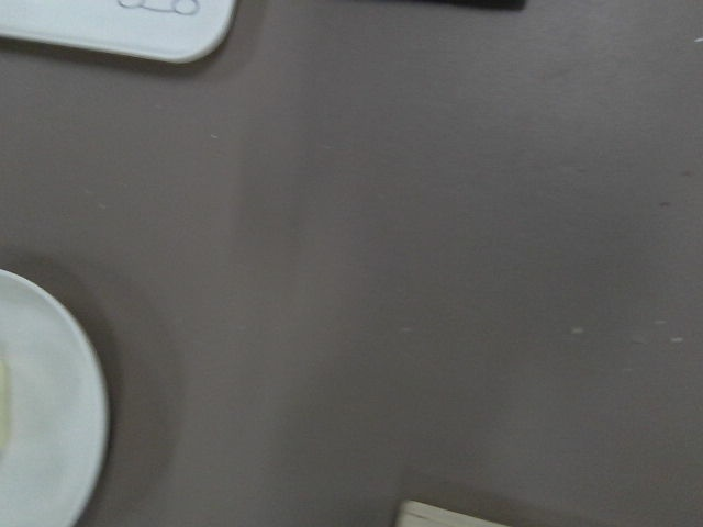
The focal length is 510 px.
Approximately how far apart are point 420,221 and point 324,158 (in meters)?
0.07

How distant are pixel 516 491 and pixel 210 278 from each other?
220 mm

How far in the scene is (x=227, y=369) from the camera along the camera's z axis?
31.7 centimetres

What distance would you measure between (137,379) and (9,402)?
0.09 m

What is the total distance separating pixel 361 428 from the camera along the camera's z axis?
299mm

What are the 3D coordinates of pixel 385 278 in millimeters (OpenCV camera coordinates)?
(20, 10, 300)

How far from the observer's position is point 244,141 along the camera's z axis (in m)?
0.32

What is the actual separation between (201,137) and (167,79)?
1.88 inches

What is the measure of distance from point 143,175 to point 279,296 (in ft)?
0.41

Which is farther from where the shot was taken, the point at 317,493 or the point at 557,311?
the point at 317,493

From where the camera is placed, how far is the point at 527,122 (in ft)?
0.95

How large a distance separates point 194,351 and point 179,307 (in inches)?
1.18

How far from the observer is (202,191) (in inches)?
12.93

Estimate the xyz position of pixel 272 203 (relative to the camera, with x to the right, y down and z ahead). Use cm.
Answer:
(-4.9, -3.6, 31.6)

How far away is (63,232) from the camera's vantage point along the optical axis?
1.136ft

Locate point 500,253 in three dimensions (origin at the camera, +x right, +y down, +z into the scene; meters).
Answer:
(0.084, -0.005, 0.288)

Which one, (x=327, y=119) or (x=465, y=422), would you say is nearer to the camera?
(x=465, y=422)

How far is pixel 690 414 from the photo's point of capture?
26.5cm

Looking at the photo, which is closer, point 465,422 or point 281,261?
point 465,422

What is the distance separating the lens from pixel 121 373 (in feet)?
1.08

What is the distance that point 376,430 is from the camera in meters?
0.30
